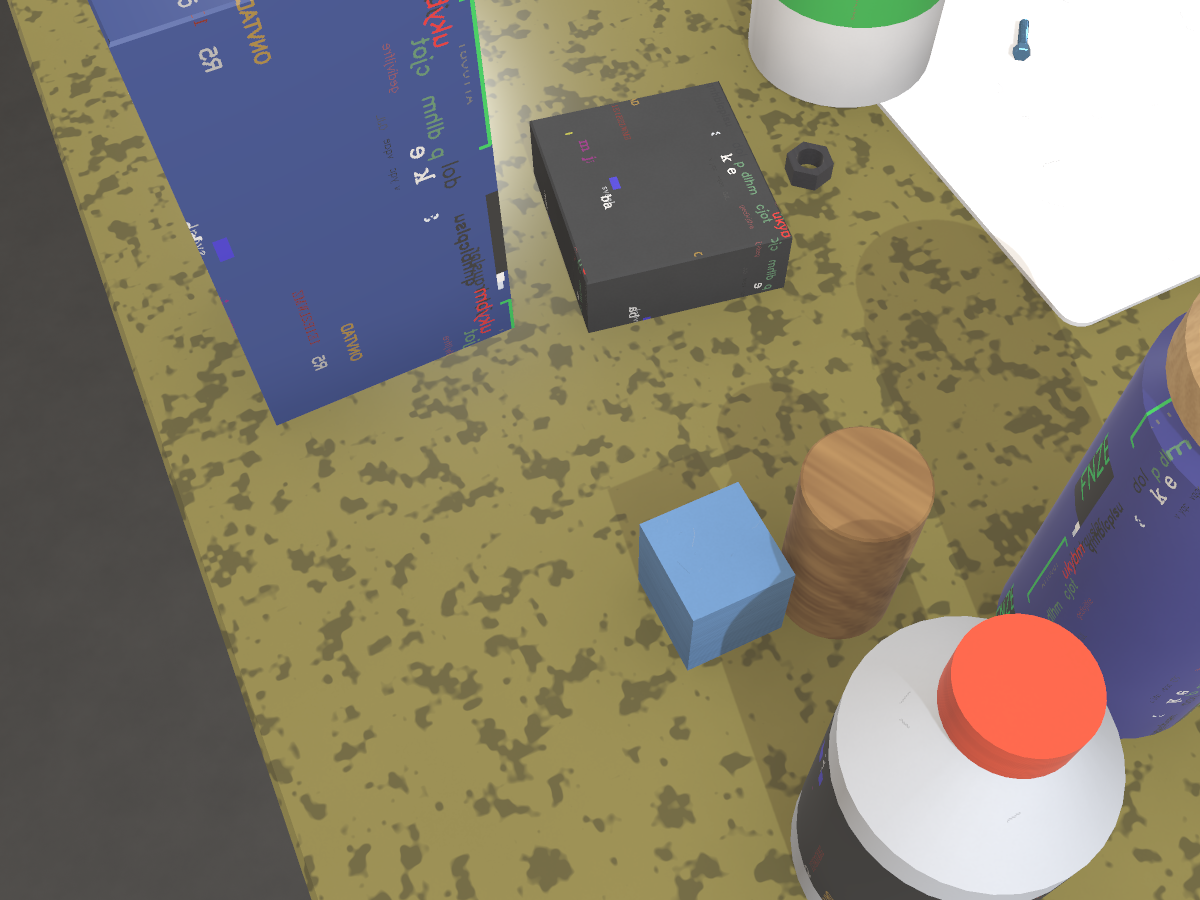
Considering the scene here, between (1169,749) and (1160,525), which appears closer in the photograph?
(1160,525)

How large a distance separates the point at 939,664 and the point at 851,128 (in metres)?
0.29

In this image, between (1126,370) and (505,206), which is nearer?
(1126,370)

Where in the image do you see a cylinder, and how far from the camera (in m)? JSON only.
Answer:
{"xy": [854, 528], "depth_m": 0.333}

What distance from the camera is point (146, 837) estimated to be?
1.26 meters

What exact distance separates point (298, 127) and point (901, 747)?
0.22m

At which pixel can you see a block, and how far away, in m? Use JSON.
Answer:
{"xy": [713, 575], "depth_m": 0.359}

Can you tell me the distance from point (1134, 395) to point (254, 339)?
0.26m

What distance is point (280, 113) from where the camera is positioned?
329 mm

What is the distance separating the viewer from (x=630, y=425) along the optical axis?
431mm

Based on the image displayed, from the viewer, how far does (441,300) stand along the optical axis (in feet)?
1.38

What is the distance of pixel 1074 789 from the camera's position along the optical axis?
25.7 centimetres

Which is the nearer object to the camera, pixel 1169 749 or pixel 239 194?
pixel 239 194

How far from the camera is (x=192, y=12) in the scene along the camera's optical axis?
0.970 feet

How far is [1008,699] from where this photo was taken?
24.4 cm

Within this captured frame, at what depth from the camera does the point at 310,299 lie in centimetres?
39.0

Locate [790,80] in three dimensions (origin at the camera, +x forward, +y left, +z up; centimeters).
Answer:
(50.3, -7.7, 14.9)

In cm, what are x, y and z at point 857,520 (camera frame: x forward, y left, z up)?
(33.4, -6.9, -1.9)

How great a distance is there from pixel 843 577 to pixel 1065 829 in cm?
10.5
